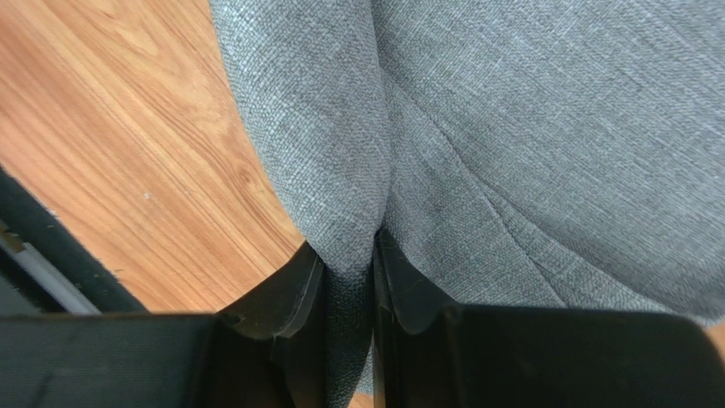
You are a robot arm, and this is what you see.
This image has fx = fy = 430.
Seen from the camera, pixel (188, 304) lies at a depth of 17.3 cm.
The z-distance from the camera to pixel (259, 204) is 15.7 cm.
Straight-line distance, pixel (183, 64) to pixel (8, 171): 9.0 cm.
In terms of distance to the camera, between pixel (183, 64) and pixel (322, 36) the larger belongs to pixel (183, 64).
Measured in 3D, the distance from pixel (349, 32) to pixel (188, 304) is 12.7 cm.
